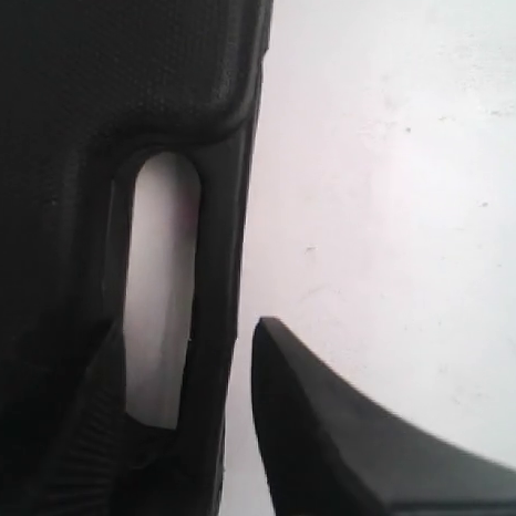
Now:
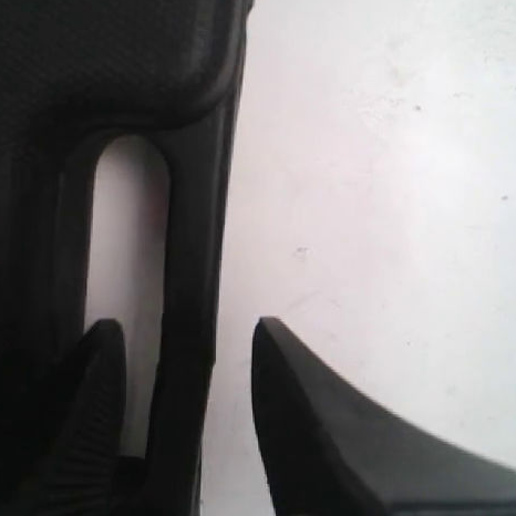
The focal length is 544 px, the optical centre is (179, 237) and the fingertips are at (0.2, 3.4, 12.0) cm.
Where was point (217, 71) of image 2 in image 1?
[239, 102]
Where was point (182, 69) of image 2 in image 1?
[212, 100]
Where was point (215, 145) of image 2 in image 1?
[237, 159]
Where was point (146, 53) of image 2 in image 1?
[185, 88]
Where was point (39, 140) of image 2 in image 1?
[97, 153]
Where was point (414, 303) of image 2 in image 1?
[409, 295]
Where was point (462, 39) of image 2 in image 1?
[444, 72]
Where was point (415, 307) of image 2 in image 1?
[410, 298]
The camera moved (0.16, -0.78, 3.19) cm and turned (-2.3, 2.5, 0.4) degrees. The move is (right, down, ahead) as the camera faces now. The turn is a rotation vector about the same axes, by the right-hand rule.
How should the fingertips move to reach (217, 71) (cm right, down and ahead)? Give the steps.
In image 1: (239, 102)
Lens distortion: small
Corrected for the turn = (239, 102) rotated by (2.3, -2.5, -0.4) degrees = (215, 79)
Disparity in y = 79 - 71 = 8 px, too small to triangulate
Depth: about 10.8 cm
Right of the camera = (x - centre x) * depth / focal length = (217 - 179) * 10.8 / 544 = 0.8 cm
Down from the camera = (y - centre y) * depth / focal length = (71 - 237) * 10.8 / 544 = -3.3 cm
Offset = (right, down, depth) - fingertips = (0.8, -3.3, 10.8) - (0.2, 3.4, 12.0) = (0.6, -6.7, -1.2) cm
Between the fingers? no
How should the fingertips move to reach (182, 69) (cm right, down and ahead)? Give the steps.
In image 1: (212, 100)
Lens distortion: small
Corrected for the turn = (212, 100) rotated by (2.3, -2.5, -0.4) degrees = (187, 77)
Disparity in y = 77 - 69 = 8 px, too small to triangulate
Depth: about 10.7 cm
Right of the camera = (x - centre x) * depth / focal length = (182 - 179) * 10.7 / 544 = 0.1 cm
Down from the camera = (y - centre y) * depth / focal length = (69 - 237) * 10.7 / 544 = -3.3 cm
Offset = (right, down, depth) - fingertips = (0.1, -3.3, 10.7) - (0.2, 3.4, 12.0) = (-0.1, -6.7, -1.3) cm
Between the fingers? no
